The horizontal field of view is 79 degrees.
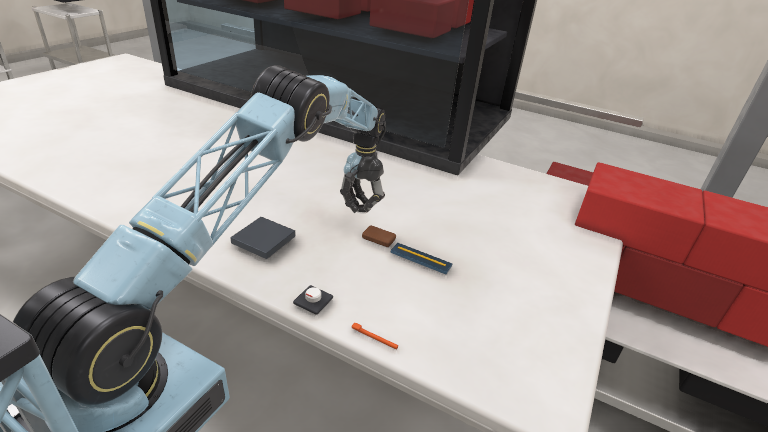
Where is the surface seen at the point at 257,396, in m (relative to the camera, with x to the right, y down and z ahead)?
(-0.510, 0.728, 1.894)

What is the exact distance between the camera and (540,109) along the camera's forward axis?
481.1 centimetres

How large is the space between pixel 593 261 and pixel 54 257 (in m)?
2.61

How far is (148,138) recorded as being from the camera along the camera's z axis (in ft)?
6.57

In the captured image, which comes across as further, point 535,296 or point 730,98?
point 730,98

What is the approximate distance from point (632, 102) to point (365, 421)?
4.11m

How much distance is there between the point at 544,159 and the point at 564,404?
315.8 cm

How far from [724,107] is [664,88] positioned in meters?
0.52

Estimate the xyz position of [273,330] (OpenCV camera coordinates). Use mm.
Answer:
(-514, 533, 2186)

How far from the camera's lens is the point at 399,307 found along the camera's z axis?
1.28m

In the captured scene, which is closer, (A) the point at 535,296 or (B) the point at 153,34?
(A) the point at 535,296

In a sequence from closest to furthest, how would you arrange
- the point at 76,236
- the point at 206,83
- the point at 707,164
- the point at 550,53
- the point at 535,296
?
the point at 535,296, the point at 206,83, the point at 76,236, the point at 707,164, the point at 550,53

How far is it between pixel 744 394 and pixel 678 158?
3102 millimetres

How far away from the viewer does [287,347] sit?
211.0 centimetres

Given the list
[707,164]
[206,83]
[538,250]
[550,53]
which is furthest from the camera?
[550,53]

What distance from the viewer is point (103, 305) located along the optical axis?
604mm

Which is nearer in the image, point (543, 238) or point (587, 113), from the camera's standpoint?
point (543, 238)

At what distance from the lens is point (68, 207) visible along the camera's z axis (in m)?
1.55

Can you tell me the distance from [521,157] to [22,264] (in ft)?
11.35

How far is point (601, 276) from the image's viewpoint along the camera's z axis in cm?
145.4

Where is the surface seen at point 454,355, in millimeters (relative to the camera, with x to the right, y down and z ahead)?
(173, 343, 1154)

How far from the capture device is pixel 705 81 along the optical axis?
4169 mm

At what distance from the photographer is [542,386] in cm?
109.8
